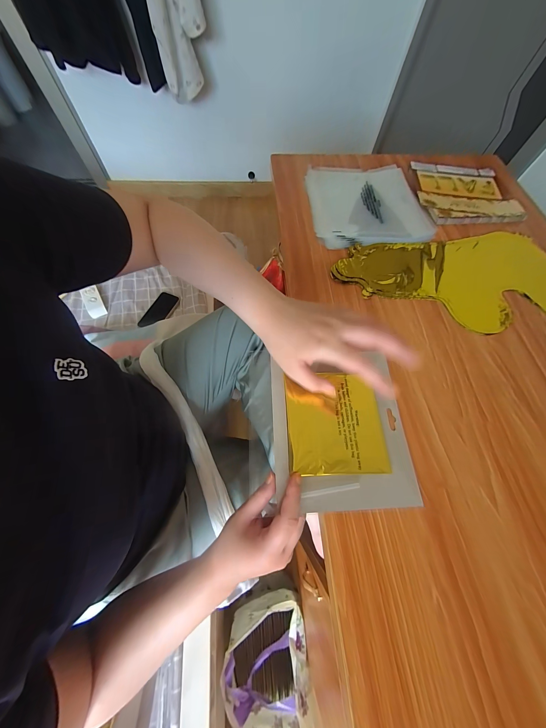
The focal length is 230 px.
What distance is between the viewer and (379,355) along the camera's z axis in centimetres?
22.6

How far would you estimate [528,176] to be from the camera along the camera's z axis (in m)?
0.649

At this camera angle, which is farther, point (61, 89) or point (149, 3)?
point (61, 89)

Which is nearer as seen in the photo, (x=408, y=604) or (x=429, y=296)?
(x=408, y=604)

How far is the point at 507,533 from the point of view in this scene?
0.827 feet

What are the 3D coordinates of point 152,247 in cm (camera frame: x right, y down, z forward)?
(-17.8, -17.2, 34.6)

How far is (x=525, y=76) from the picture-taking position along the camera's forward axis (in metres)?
0.636

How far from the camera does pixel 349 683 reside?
0.207 m

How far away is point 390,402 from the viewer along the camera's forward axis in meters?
0.307

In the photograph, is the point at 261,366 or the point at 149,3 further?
the point at 149,3

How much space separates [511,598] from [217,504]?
374 mm

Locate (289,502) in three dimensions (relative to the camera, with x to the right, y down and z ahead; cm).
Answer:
(1.7, 14.1, 23.9)

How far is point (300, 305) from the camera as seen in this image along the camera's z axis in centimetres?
25.9

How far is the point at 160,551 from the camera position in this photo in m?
0.378

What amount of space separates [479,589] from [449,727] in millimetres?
107

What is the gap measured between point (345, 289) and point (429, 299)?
13.8 cm

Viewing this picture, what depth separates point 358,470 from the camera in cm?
26.7

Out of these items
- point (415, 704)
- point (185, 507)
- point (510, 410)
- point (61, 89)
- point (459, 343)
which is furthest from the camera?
point (61, 89)

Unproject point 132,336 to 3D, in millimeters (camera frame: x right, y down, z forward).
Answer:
(-373, -72, 622)

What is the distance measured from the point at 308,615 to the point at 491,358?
29.93 inches

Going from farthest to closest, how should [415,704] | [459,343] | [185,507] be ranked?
[185,507], [459,343], [415,704]

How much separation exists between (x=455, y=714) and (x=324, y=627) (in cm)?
50.7

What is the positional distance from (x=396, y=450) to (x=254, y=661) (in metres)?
0.740
